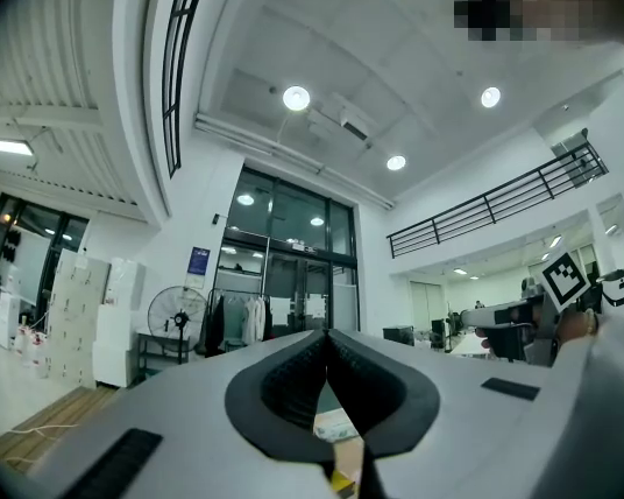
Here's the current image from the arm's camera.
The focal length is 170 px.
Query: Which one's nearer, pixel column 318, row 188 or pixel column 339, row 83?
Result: Pixel column 339, row 83.
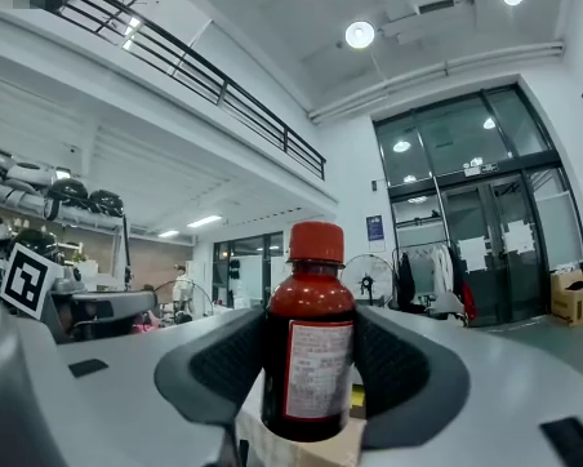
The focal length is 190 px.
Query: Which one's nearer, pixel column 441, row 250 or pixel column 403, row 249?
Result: Pixel column 441, row 250.
